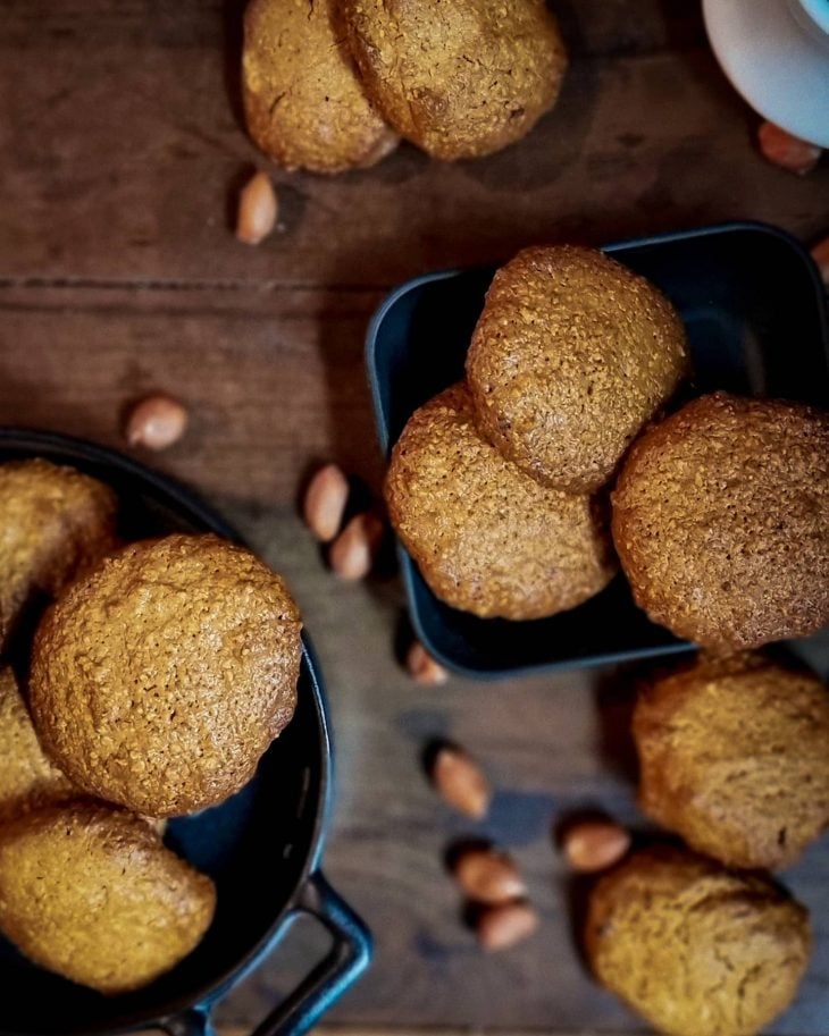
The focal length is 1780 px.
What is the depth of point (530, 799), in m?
0.462
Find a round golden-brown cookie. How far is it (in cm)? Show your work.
Location: (166, 674)
Endpoints: (80, 785), (257, 558)
Span in pixels = sqrt((257 - 80)**2 + (785 - 558)**2) = 288 px
True span ~ 6.2 cm
Distance from the camera = focal length * true span / span in pixels = 1780 * 6.2 / 288 = 38.3 cm
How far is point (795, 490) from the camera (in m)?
0.382
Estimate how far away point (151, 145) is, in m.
0.446
